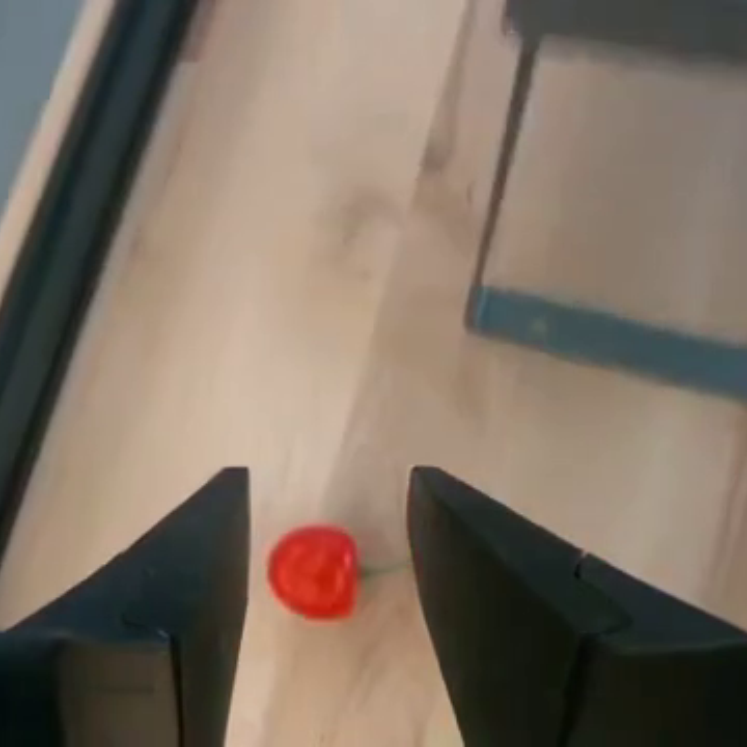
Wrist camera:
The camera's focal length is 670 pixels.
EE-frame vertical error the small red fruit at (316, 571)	down 5.3cm
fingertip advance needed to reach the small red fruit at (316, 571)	5.4cm
